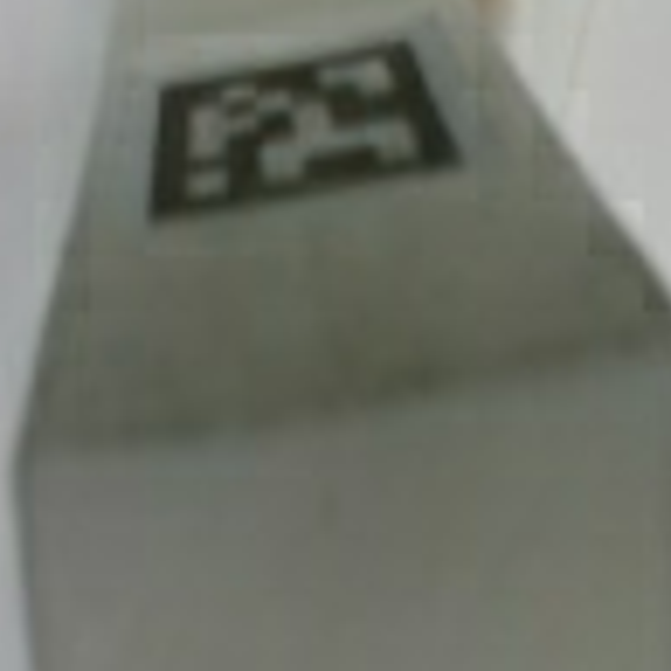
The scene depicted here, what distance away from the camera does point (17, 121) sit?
0.134 meters

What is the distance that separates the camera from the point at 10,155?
0.134m

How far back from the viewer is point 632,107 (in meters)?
0.115

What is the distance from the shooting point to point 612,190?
0.383ft

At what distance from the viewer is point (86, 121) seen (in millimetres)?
134
